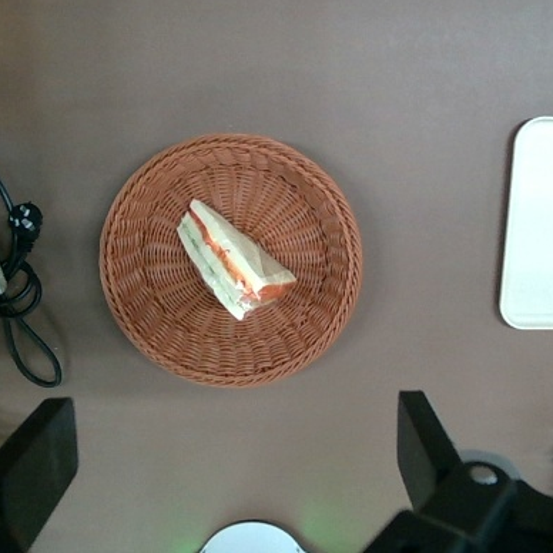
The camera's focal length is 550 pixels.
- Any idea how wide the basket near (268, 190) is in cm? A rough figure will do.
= 29
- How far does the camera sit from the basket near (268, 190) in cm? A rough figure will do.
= 65
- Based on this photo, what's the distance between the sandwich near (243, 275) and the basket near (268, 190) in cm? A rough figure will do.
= 13
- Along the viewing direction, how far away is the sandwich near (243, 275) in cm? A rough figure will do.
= 56
